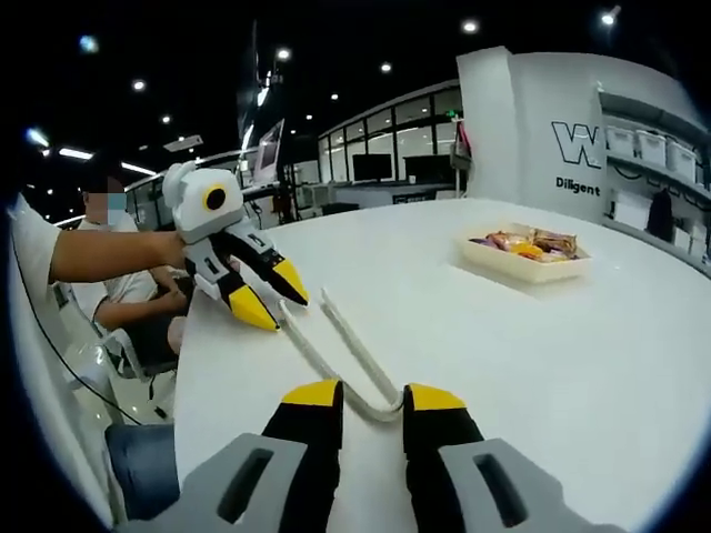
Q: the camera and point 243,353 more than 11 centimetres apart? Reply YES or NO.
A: YES.
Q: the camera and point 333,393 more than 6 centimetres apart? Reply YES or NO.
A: YES.
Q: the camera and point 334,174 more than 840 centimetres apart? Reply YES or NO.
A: NO.
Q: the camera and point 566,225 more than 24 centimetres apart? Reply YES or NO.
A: YES.
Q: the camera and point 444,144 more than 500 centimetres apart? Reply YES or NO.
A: NO.
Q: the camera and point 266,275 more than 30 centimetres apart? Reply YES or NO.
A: NO.
